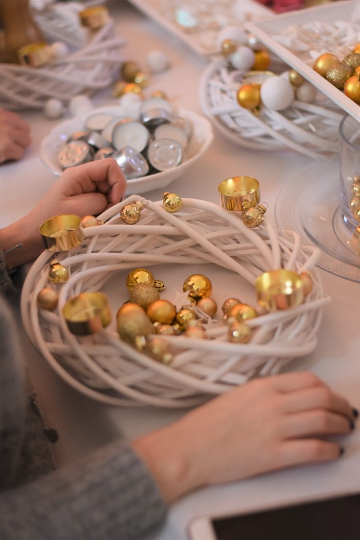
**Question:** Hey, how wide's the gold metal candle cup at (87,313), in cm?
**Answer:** The gold metal candle cup at (87,313): about 4.0 cm.

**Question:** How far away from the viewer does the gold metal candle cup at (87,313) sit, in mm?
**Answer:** Somewhere near 740 mm.

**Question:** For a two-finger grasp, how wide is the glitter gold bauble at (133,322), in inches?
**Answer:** Maybe 1.3 in.

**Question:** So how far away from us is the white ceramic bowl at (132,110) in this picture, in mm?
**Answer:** Depth: 1153 mm.

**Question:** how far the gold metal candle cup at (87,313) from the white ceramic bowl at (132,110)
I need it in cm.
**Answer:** It comes to 48.9 cm.

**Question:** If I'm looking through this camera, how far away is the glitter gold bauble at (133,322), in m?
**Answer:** The camera is 0.752 m from the glitter gold bauble at (133,322).

